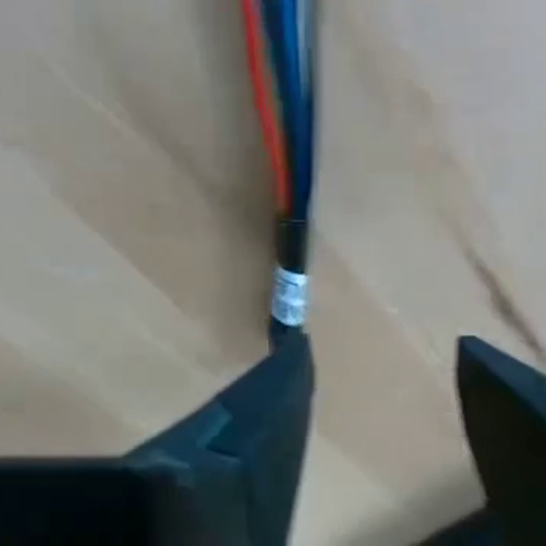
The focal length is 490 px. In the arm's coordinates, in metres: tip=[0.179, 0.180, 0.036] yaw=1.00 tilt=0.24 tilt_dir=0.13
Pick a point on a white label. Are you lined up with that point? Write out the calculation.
White label: at (291, 288)
Going straight down, the gripper lands at: (353, 258)
Offset right in the picture: about -0.019 m
Offset up in the picture: about -0.006 m
Picture right, in the arm's axes = (cos(yaw), sin(yaw)) = (cos(1.00), sin(1.00)) = (0.540, 0.841)
Picture up, in the arm's axes = (-sin(yaw), cos(yaw)) = (-0.841, 0.540)
Move = offset right * picture right + offset up * picture up = -0.019 * (0.540, 0.841) + (-0.006) * (-0.841, 0.540) = (-0.005, -0.019) m
Target = tip + move = (0.179, 0.180) + (-0.005, -0.019) = (0.174, 0.161) m
Length of the move = sqrt((-0.005)^2 + (-0.019)^2) = 0.01965 m
Lined up (within 0.02 m)? 0.01965 < 0.02, so yes
